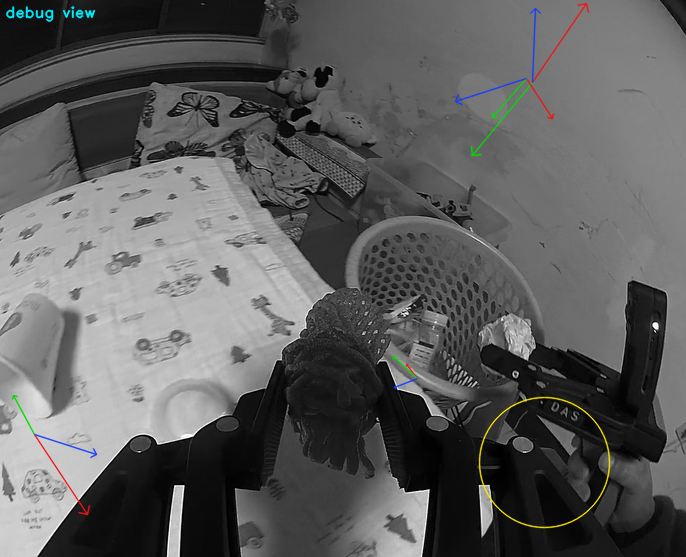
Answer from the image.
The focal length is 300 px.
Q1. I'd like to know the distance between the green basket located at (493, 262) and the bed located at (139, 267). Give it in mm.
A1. Roughly 466mm.

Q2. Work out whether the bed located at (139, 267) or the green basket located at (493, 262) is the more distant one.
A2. The green basket.

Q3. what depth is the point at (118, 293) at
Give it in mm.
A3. Roughly 230mm.

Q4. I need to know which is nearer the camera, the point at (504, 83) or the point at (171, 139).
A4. The point at (504, 83).

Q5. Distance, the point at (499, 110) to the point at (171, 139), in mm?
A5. Roughly 1137mm.

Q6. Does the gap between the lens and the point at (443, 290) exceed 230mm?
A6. Yes.

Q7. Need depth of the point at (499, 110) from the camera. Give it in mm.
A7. Roughly 743mm.

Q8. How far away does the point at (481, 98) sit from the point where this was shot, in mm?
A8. Roughly 771mm.

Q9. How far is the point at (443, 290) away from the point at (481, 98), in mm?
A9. Roughly 752mm.

